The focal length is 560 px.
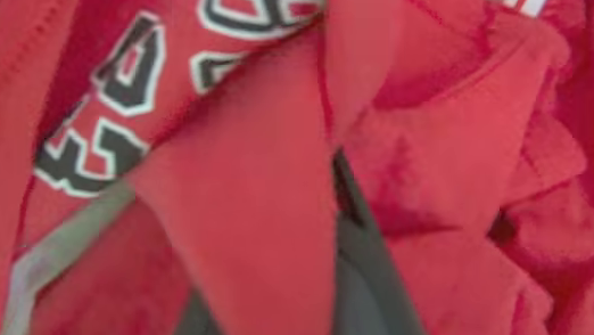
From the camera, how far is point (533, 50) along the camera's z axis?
141mm

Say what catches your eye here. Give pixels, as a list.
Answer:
- printed numerals [146,75]

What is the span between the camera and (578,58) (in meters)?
0.162

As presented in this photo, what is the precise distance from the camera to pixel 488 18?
0.145 meters

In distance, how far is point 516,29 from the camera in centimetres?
14.5
